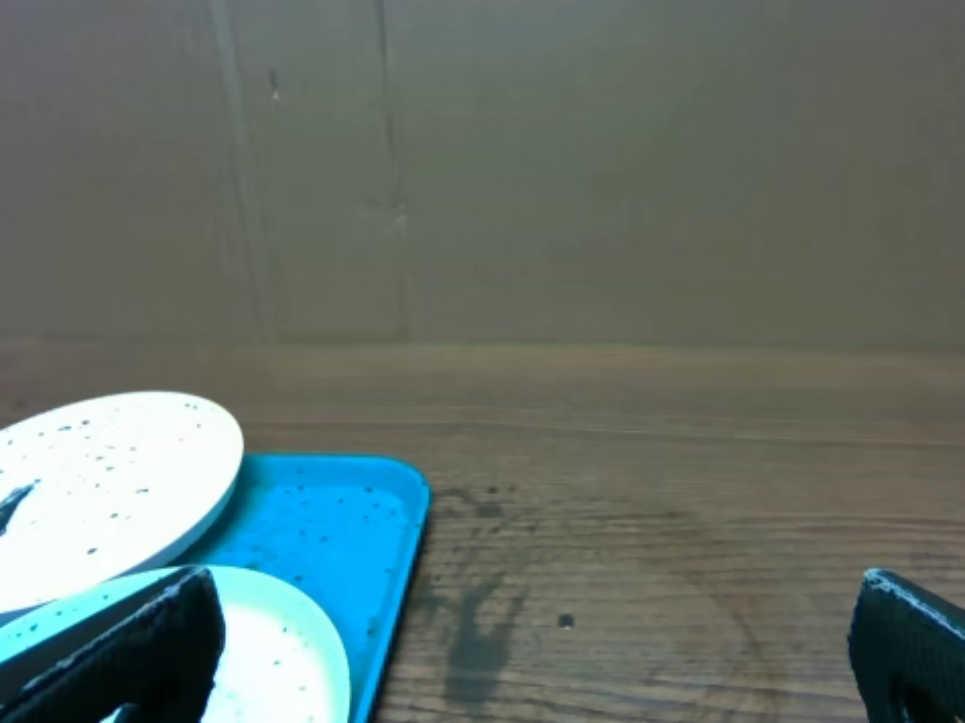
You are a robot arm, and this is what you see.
To push the white plate near (124,457) off the nearer of the photo's left and right edges, which side of it do I poke, left or right?
Answer: Right
For someone standing in front of the camera and facing it, is the tray near (319,527) to their right or left?
Answer: Right
